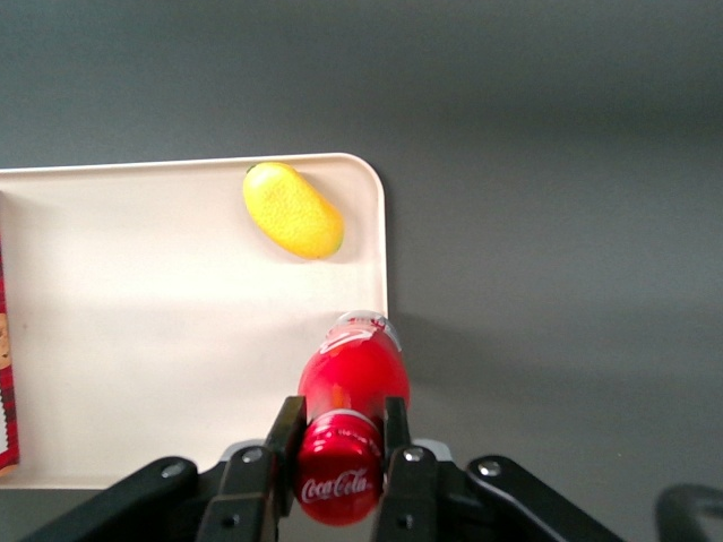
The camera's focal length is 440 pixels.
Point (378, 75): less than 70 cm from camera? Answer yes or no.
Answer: yes
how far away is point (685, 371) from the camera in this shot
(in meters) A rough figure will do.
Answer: about 0.33 m
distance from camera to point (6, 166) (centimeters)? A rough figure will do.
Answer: about 36 cm
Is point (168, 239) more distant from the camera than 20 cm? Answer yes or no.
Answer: yes
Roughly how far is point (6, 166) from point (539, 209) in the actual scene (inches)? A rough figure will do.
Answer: about 17 in
